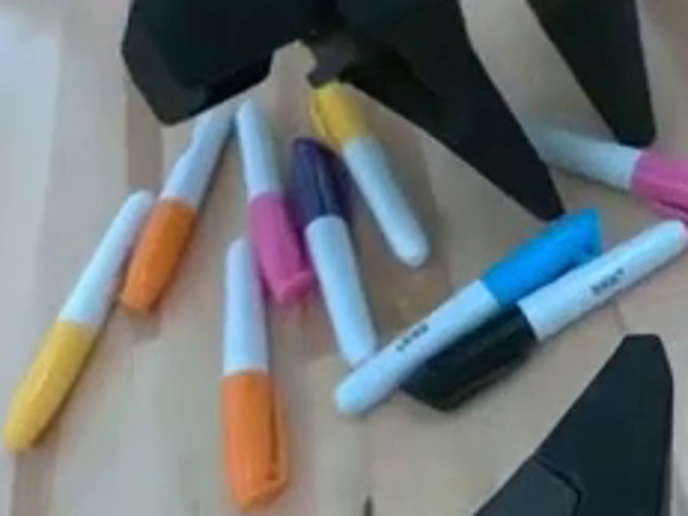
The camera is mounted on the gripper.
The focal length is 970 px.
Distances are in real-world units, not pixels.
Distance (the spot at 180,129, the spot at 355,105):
0.07 meters.
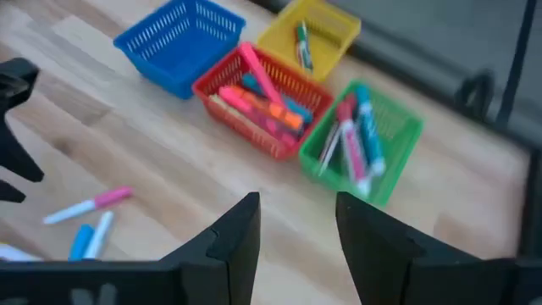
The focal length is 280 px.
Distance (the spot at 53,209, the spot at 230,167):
0.20 meters.
